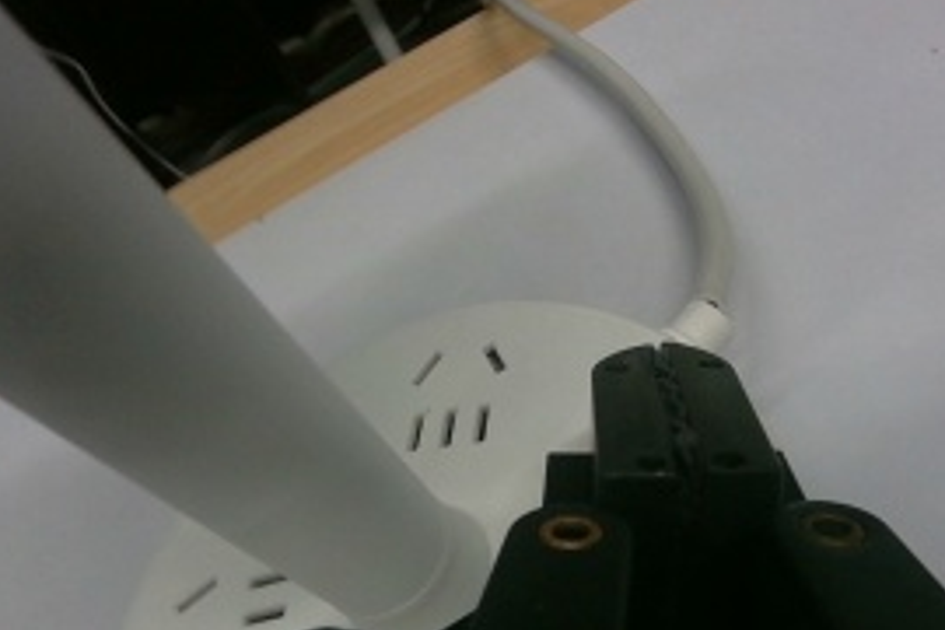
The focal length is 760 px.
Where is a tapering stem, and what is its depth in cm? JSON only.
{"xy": [106, 295], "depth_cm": 6.3}
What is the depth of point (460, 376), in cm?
14.1
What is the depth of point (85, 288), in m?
0.061
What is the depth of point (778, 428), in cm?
15.1
